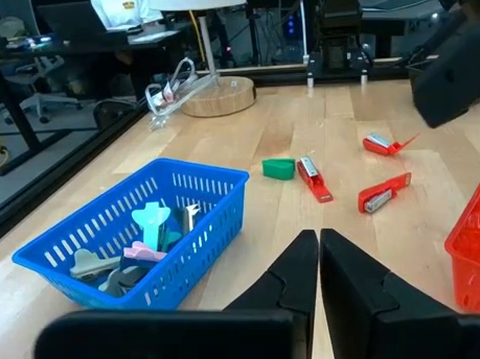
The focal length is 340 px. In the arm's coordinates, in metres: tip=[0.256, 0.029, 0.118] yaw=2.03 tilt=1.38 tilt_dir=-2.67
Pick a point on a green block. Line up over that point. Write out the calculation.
Green block: at (278, 169)
Spot straight below the gripper: below the image
Error right in the image ≈ -0.025 m
Error up in the image ≈ 0.269 m
Image right, in the arm's axes = (cos(yaw), sin(yaw)) = (cos(2.03), sin(2.03)) = (-0.443, 0.896)
Image up, in the arm's axes = (-sin(yaw), cos(yaw)) = (-0.896, -0.443)
Move = error right · image right + error up · image up = -0.025 · (-0.443, 0.896) + 0.269 · (-0.896, -0.443) = (-0.230, -0.142) m
Target = tip + move = (0.256, 0.029) + (-0.230, -0.142) = (0.026, -0.113) m
Distance to move = √((-0.230)² + (-0.142)²) = 0.270 m
Lined up already (within 0.02 m)? 0.270 ≥ 0.02, so no
